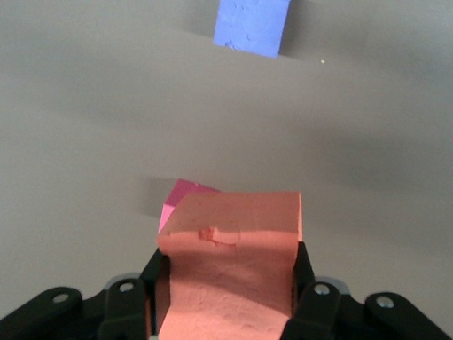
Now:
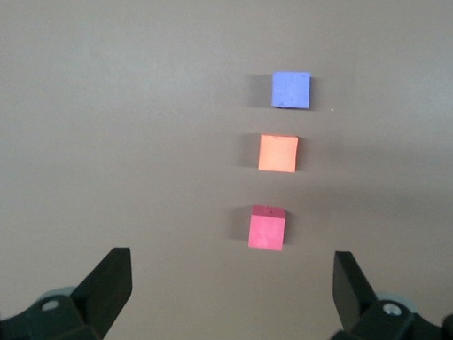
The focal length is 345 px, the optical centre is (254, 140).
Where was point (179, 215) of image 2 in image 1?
[74, 171]
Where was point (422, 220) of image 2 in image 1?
[412, 241]
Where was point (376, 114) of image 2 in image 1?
[392, 82]
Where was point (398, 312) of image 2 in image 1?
on the gripper
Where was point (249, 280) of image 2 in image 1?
hidden
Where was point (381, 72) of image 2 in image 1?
[423, 11]
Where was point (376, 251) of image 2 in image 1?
[338, 264]
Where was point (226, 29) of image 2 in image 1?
out of view
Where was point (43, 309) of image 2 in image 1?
on the gripper
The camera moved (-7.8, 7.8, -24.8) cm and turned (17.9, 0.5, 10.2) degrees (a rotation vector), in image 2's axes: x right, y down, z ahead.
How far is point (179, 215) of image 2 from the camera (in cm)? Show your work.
Same point in image 1: (74, 171)
Lens distortion: small
Without the rotation = (74, 171) rotated by (-17.9, -0.5, -10.2) degrees = (72, 323)
Shift in y = 323 - 215 = 108 px
Pixels from centre = 323 - 140 = 183 px
Depth = (focal length * move down - pixels from centre * move ahead) / shift = (345 * 7.8 - 183 * (-24.8)) / 108 = (2691 - (-4538.4)) / 108 = 7229.4 / 108 = 66.9 cm
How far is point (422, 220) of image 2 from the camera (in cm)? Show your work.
Same point in image 1: (412, 241)
Lens distortion: small
Without the rotation = (412, 241) rotated by (-17.9, -0.5, -10.2) degrees = (459, 337)
Shift in y = 337 - 220 = 117 px
Pixels from centre = 337 - 140 = 197 px
Depth = (focal length * move down - pixels from centre * move ahead) / shift = (345 * 7.8 - 197 * (-24.8)) / 117 = (2691 - (-4885.6)) / 117 = 7576.6 / 117 = 64.8 cm
